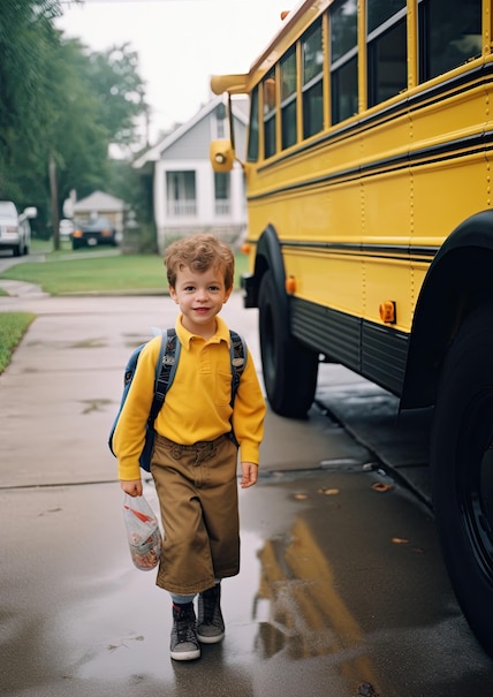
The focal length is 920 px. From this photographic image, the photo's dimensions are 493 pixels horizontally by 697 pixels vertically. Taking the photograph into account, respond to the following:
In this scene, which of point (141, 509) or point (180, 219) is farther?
point (180, 219)

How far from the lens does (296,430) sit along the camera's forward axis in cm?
599

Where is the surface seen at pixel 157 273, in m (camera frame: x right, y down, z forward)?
(-1.79, -1.50, 18.54)

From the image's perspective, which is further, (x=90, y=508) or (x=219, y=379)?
(x=90, y=508)

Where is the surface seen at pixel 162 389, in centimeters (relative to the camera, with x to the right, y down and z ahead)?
(-27, 13, 293)

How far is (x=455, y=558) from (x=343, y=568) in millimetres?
780

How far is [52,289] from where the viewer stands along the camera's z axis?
863cm

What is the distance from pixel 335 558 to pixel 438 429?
0.96 metres

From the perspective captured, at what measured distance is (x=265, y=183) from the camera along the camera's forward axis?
6749 millimetres

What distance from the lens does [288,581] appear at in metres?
3.58

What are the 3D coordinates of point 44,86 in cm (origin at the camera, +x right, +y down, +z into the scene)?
(-129, -167, 591)

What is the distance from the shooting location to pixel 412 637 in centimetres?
307

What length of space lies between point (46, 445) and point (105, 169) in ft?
15.9

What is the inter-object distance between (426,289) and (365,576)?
120 centimetres

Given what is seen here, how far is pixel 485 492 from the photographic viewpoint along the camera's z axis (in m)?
2.83

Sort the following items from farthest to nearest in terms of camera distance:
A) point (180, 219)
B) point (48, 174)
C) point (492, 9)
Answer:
point (180, 219)
point (48, 174)
point (492, 9)

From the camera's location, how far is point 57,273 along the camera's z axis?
344 inches

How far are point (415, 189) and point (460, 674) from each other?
171 cm

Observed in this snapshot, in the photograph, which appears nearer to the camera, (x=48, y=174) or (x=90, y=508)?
(x=90, y=508)

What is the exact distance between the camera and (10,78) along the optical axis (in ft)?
18.1

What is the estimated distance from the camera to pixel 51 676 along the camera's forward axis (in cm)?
287

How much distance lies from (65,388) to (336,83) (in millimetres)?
3579

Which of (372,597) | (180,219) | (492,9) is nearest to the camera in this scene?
(492,9)
